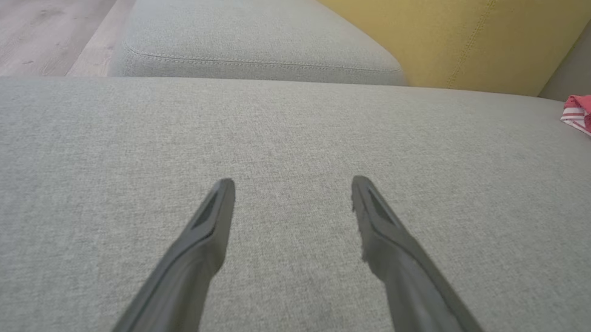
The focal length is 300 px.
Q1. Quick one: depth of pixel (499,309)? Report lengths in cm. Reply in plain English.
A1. 14.7 cm or so.

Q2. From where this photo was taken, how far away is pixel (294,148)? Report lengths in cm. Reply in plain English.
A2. Close to 22.0 cm.

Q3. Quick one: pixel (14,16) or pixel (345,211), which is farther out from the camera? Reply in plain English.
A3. Pixel (14,16), I'd say.

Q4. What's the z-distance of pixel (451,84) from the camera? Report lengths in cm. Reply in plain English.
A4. 59.9 cm, roughly.

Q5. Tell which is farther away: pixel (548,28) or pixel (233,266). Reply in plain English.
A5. Pixel (548,28).

